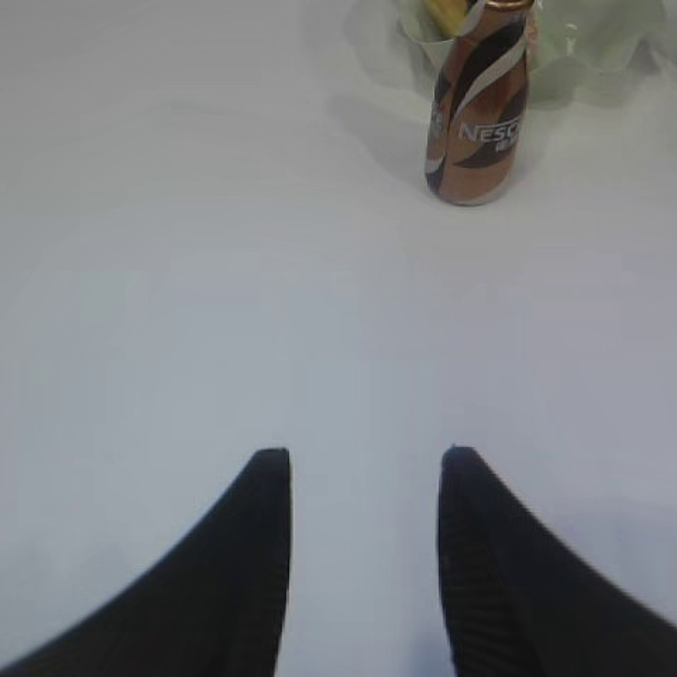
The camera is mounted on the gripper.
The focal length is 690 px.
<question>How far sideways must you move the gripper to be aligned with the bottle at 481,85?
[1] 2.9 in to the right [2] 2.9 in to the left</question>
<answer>[1]</answer>
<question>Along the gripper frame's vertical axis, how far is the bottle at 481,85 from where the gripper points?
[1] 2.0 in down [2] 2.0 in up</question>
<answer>[2]</answer>
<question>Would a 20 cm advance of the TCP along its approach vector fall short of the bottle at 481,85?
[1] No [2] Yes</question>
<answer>[2]</answer>
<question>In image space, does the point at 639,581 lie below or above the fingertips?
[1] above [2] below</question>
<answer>[2]</answer>
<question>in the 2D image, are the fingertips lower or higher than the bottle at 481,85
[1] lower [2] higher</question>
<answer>[1]</answer>
